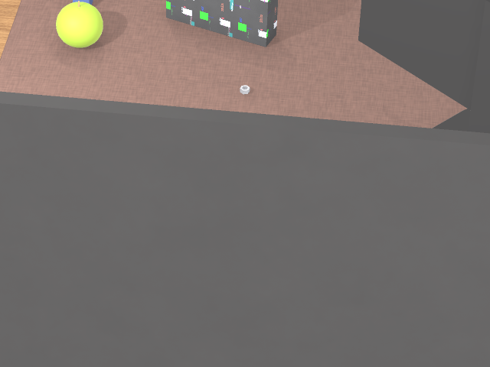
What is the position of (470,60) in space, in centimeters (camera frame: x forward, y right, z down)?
(246.1, 30.7, -16.7)

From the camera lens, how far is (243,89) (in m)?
2.649

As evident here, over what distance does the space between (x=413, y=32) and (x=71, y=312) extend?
0.749 m

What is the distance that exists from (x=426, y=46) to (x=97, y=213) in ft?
2.462

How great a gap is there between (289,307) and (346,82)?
2.461ft

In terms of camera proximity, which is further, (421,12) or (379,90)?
(379,90)

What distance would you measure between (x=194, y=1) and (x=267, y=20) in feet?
0.402

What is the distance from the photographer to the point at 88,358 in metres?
2.071

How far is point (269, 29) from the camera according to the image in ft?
8.937

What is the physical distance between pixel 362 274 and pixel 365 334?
8.9 cm

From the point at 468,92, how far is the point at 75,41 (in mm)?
600

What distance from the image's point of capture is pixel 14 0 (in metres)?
4.343

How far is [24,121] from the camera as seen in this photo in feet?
6.104

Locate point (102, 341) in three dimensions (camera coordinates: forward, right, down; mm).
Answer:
(2051, -162, 179)

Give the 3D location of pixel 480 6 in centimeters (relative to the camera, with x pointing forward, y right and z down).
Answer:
(240.0, 31.3, -23.5)

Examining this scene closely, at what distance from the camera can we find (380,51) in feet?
8.523

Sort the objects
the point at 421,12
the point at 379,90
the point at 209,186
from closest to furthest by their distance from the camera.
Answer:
the point at 209,186 < the point at 421,12 < the point at 379,90

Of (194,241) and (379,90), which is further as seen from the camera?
(379,90)

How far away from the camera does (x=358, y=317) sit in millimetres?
1987

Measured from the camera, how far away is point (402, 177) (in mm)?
1856

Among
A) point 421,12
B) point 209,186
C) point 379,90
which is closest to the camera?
point 209,186

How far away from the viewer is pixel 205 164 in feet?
6.140
